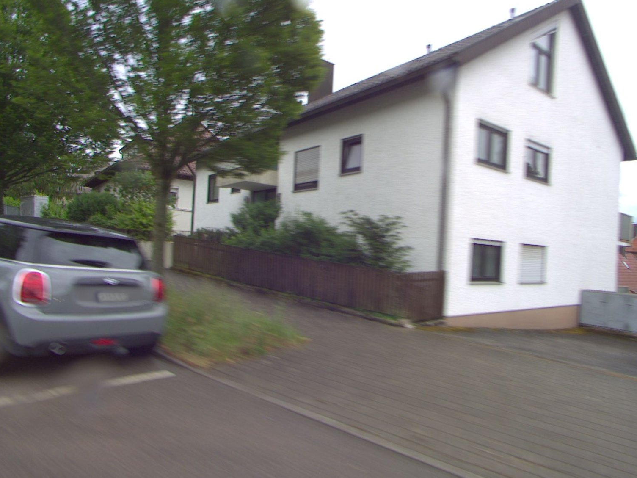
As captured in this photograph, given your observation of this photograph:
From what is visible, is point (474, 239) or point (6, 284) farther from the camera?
point (474, 239)

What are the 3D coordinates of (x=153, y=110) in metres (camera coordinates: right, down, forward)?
(-2.24, -1.68, 5.83)

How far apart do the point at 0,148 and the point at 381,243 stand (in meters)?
9.43

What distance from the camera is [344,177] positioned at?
12.0 m

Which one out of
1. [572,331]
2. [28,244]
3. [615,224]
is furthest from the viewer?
[615,224]

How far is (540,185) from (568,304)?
391cm

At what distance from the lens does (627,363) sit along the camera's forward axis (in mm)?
8103

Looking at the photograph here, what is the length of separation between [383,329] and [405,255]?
2.05 m

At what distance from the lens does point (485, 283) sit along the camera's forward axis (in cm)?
986

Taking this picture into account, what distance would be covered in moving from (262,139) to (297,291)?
11.0 ft

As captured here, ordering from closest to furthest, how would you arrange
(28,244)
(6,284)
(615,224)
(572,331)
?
(6,284) → (28,244) → (572,331) → (615,224)

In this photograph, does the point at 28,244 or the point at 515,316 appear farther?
the point at 515,316

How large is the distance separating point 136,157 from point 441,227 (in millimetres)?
6309

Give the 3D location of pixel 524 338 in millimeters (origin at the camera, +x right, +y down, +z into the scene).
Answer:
(4830, 2237, 9530)

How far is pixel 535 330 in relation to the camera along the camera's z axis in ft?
36.7

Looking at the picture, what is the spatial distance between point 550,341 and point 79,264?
393 inches

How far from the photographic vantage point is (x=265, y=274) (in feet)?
33.7

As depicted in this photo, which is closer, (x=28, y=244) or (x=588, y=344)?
(x=28, y=244)

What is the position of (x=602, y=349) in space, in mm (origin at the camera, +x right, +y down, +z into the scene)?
(6827, 2540, 9708)

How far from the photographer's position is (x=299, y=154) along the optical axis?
14.1 m

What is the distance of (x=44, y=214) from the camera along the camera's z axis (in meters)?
18.1

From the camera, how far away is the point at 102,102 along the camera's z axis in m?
7.32

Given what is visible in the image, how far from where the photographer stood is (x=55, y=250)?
163 inches
